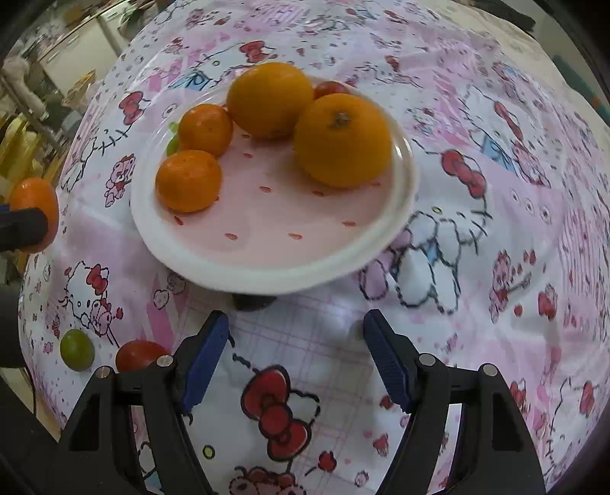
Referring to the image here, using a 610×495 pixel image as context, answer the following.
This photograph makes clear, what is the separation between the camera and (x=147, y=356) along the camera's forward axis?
4.21 inches

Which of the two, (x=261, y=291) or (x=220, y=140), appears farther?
(x=220, y=140)

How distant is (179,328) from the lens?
0.419ft

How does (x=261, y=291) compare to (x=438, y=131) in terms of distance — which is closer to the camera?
(x=261, y=291)

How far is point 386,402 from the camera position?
0.329 feet

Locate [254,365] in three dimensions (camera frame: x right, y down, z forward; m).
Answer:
(-0.023, 0.061, 0.118)

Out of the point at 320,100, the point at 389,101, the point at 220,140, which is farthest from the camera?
the point at 389,101

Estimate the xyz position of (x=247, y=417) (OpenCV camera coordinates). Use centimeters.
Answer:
(-2.7, 9.2, 10.7)

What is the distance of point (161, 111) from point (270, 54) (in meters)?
0.14

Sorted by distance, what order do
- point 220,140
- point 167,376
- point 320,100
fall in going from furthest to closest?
point 220,140
point 320,100
point 167,376

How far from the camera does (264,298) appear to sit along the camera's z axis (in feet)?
0.42

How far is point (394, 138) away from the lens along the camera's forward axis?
14.2cm

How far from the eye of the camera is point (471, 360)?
0.351 feet

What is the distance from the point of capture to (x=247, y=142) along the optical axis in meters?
0.17

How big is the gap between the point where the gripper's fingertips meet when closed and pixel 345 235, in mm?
54

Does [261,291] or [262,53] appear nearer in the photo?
[261,291]

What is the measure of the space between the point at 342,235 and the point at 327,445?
0.12 m

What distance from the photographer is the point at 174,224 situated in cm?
13.5

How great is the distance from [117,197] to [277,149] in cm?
14.3

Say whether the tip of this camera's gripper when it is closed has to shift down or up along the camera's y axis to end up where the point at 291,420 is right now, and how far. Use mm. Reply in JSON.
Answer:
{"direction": "down", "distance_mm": 55}

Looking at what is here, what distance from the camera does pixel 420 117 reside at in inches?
6.52

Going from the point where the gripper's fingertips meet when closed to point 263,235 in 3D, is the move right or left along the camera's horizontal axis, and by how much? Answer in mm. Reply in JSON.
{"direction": "left", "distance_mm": 21}

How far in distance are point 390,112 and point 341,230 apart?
0.429ft

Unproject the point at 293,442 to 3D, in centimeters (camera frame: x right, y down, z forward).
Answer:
(-0.1, 10.5, 9.9)

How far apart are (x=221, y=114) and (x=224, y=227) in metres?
0.08

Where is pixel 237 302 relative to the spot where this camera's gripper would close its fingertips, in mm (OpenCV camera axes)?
(-34, -9, 1)

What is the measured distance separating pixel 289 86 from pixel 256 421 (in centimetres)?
20.8
